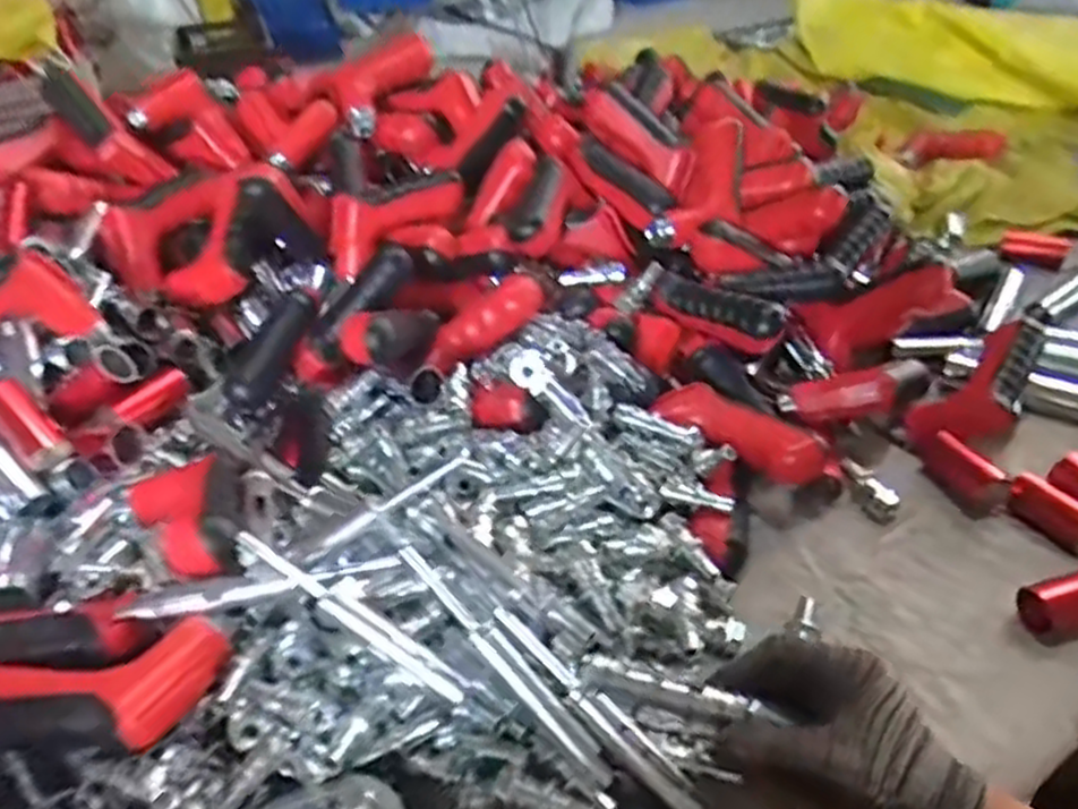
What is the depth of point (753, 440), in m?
0.587
